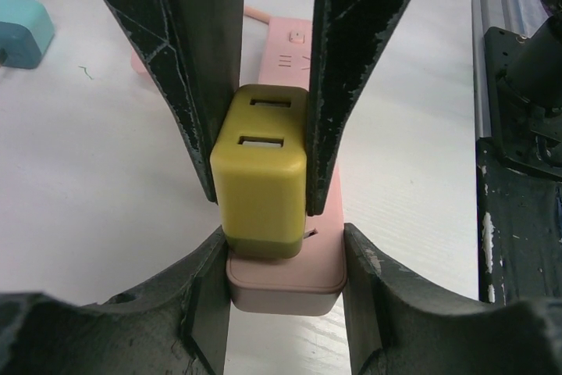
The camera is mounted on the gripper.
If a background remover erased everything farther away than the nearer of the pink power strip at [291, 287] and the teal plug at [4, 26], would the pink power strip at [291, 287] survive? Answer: Yes
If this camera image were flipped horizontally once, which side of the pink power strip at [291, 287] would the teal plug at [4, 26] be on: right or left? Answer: Right
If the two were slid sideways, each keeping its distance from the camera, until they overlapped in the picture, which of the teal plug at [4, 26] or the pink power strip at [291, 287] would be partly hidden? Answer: The teal plug
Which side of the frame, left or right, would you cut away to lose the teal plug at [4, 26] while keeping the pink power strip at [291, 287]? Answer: Left
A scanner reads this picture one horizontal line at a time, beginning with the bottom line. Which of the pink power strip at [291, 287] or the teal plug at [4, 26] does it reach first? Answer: The pink power strip
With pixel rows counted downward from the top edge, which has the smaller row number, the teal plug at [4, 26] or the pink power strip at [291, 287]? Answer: The teal plug
